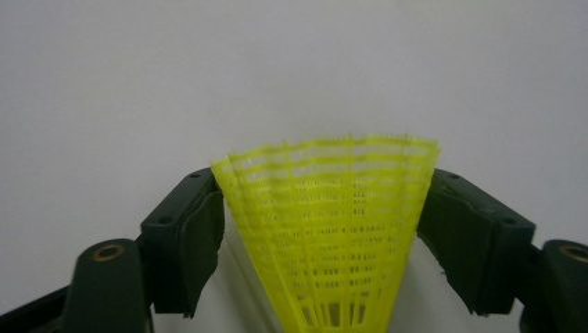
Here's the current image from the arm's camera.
(1) From where this photo was taken, how far away is the spot at <301, 20>?
A. 16.0 cm
B. 28.8 cm
Solution: A. 16.0 cm
(2) Tell me which of the spot at <407, 296> and the spot at <203, 57> is more distant from the lens.
A. the spot at <203, 57>
B. the spot at <407, 296>
Solution: A. the spot at <203, 57>
(3) Would you say the spot at <541, 206> sits under 5 cm away from the camera?
A. Yes
B. No
Solution: B. No
(4) Quick check: how far is the spot at <203, 57> from the spot at <541, 206>?
A. 11.0 cm
B. 16.3 cm
Solution: B. 16.3 cm
